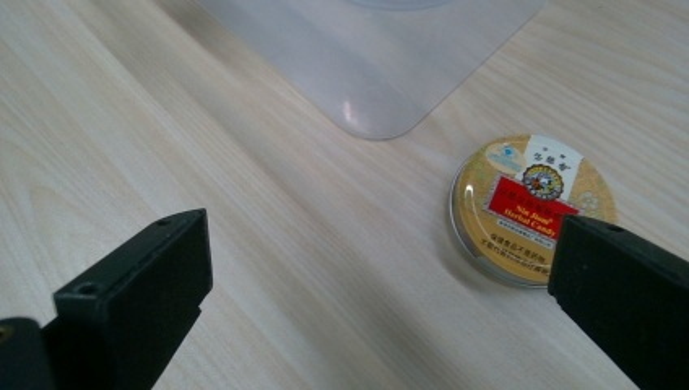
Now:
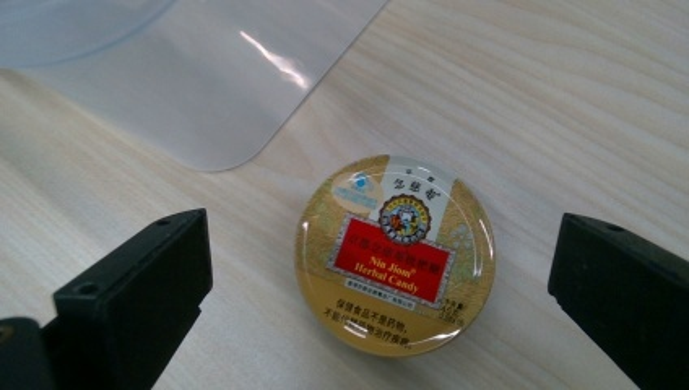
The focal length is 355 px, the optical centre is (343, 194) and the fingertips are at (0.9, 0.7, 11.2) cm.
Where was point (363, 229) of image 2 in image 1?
[510, 185]
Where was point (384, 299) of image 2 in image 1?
[527, 238]
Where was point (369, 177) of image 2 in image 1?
[515, 149]
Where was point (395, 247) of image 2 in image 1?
[536, 201]
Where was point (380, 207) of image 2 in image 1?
[523, 171]
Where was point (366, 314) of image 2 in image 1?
[514, 247]
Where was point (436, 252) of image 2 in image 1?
[568, 209]
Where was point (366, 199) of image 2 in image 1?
[512, 163]
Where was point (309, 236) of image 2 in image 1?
[469, 185]
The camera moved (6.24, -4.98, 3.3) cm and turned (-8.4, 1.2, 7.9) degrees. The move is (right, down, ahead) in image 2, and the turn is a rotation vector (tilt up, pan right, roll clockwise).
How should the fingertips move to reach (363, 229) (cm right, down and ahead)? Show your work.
Match in image 1: (510, 185)
Lens distortion: small
With the camera's turn undone = (510, 185) rotated by (8.4, -1.2, -7.9) degrees = (498, 110)
Shift in x = 498 - 363 = 135 px
Pixels from centre = 498 - 343 = 155 px
Depth = (focal length · move right - pixels from centre · move ahead) / shift = (355 · 6.24 - 155 · 3.3) / 135 = (2215.2 - 511.5) / 135 = 1703.7 / 135 = 12.6 cm
Right of the camera = (x - centre x) · depth / focal length = (363 - 343) · 12.6 / 355 = 0.7 cm
Down from the camera = (y - centre y) · depth / focal length = (229 - 194) · 12.6 / 355 = 1.2 cm
From the fingertips = (right, down, depth) - fingertips = (0.7, 1.2, 12.6) - (0.9, 0.7, 11.2) = (-0.2, 0.5, 1.4) cm
Between the fingers? maybe
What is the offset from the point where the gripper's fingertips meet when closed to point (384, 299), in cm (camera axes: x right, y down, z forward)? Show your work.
Match in image 1: (527, 238)
Lens distortion: small
With the camera's turn undone = (527, 238) rotated by (8.4, -1.2, -7.9) degrees = (518, 161)
Shift in y = 161 - 299 = -138 px
Pixels from centre = 161 - 194 = -33 px
Depth = (focal length · move down - pixels from centre · move ahead) / shift = (355 · (-4.98) - (-33) · 3.3) / (-138) = (-1767.9 - (-108.9)) / (-138) = -1659 / (-138) = 12.0 cm
Right of the camera = (x - centre x) · depth / focal length = (384 - 343) · 12.0 / 355 = 1.4 cm
Down from the camera = (y - centre y) · depth / focal length = (299 - 194) · 12.0 / 355 = 3.5 cm
From the fingertips = (right, down, depth) - fingertips = (1.4, 3.5, 12.0) - (0.9, 0.7, 11.2) = (0.5, 2.8, 0.8) cm
Between the fingers? no
